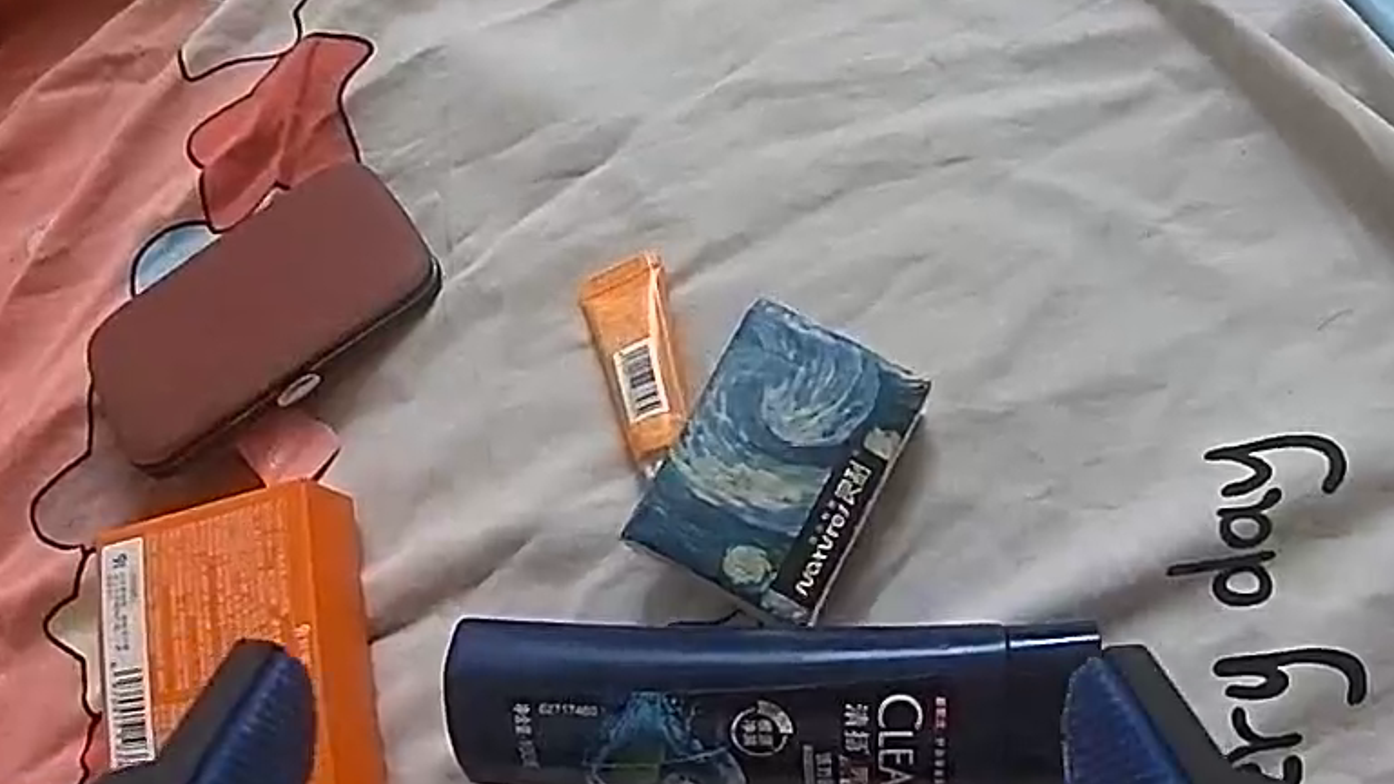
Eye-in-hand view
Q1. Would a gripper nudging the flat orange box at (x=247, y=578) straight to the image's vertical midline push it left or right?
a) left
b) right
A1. b

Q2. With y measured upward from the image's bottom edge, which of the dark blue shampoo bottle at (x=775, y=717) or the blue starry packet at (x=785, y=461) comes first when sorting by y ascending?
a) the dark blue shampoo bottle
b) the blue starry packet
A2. a

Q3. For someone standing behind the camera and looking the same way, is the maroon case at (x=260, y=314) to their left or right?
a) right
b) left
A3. b

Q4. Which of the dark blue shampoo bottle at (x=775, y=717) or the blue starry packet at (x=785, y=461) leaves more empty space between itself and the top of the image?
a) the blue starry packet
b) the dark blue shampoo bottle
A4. b

